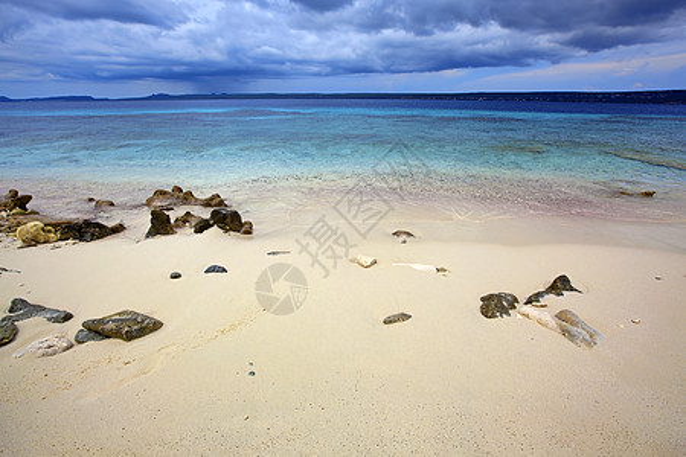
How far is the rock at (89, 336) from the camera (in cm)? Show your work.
Edges: (75, 341), (106, 337)
True span: about 33.0 cm
Apparent span = sqrt((106 - 75)^2 + (341 - 337)^2) = 31 px
Focal length: about 340 px
Depth = focal length * true span / apparent span = 340 * 33.0 / 31 = 361.9 cm
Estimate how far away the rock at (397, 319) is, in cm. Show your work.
Edges: (382, 322), (411, 315)
True span: about 34.5 cm
Apparent span = sqrt((411 - 382)^2 + (322 - 315)^2) = 30 px
Depth = focal length * true span / apparent span = 340 * 34.5 / 30 = 391.0 cm
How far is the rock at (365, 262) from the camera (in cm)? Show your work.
Edges: (354, 259), (377, 263)
True span: about 36.3 cm
Apparent span = sqrt((377 - 354)^2 + (263 - 259)^2) = 23 px
Depth = focal length * true span / apparent span = 340 * 36.3 / 23 = 536.6 cm
